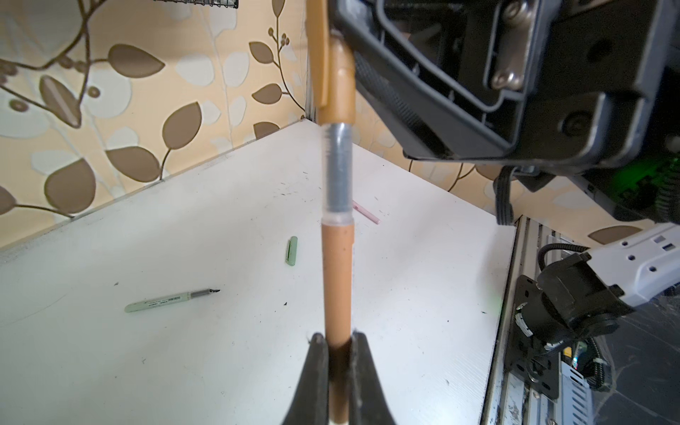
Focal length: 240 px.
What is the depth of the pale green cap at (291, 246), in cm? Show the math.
Physical size ~ 5.4 cm
Endpoints: (290, 265), (293, 236)
Size in pixels = sqrt((293 - 290)**2 + (265 - 236)**2) = 29 px
Depth = focal length * physical size / size in pixels = 240 * 5.4 / 29 = 44.7 cm
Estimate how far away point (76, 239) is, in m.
0.406
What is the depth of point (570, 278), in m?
0.332
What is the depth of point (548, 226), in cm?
59.9
